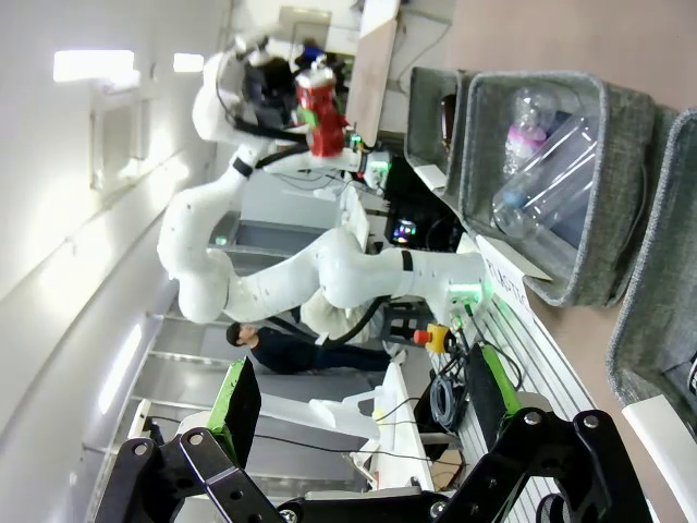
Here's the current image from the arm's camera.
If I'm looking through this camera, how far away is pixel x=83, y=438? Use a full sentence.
In camera coordinates, pixel x=83, y=438 has a depth of 222.8 cm.

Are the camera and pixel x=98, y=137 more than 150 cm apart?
Yes

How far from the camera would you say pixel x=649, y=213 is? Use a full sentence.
Judging by eye, pixel x=649, y=213 is 30.1 cm from the camera.

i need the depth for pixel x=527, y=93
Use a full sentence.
The depth at pixel x=527, y=93 is 47.8 cm.

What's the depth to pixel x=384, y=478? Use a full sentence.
In camera coordinates, pixel x=384, y=478 has a depth of 111.7 cm.

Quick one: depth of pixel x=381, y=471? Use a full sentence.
The distance between the lens and pixel x=381, y=471 is 115.0 cm.

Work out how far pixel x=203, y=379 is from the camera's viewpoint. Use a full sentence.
The distance between the lens and pixel x=203, y=379 is 336.3 cm.

